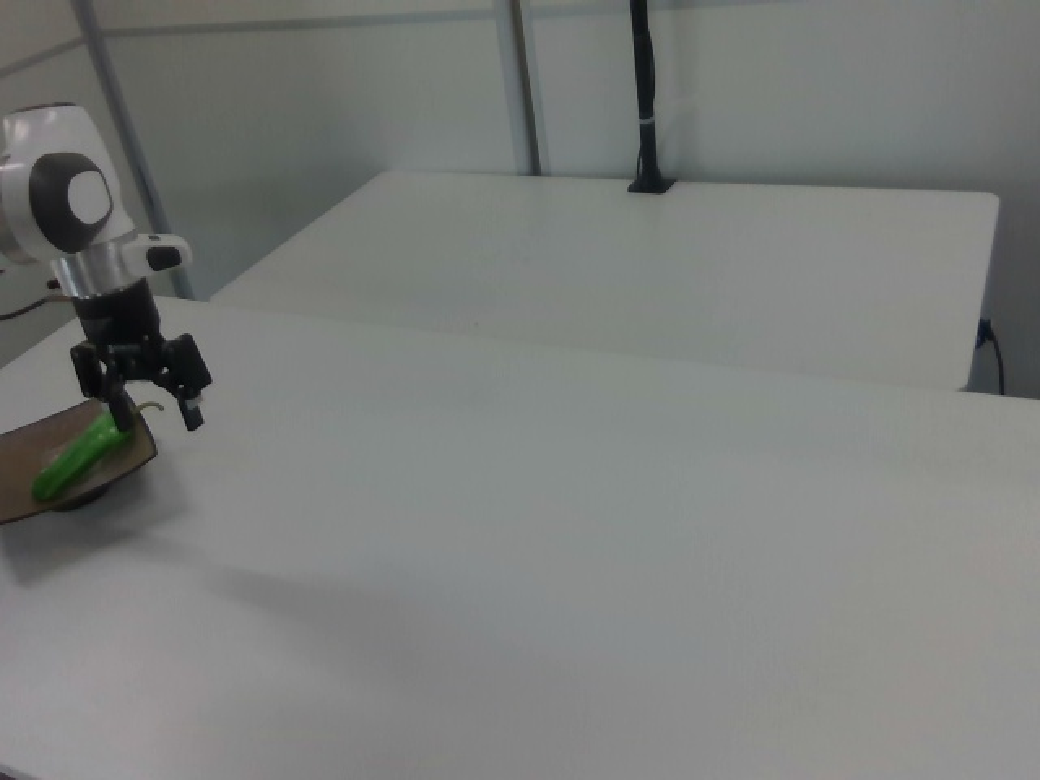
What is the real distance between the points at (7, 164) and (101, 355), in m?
0.25
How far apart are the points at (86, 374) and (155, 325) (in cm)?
10.9
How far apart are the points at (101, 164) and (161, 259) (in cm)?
10.6
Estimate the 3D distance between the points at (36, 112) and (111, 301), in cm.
18.8
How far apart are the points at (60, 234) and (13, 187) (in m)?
0.05
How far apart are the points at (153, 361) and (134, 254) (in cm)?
11.5
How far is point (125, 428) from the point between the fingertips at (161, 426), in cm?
4.5
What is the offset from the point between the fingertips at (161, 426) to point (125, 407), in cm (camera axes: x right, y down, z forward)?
-4.4, -2.1, 1.1
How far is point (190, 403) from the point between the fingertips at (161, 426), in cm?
6.4
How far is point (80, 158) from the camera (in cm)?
91.3
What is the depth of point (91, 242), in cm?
97.1
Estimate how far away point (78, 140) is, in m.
0.93
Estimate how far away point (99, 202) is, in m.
0.91
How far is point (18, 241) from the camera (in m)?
0.86
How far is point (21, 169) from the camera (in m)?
0.85
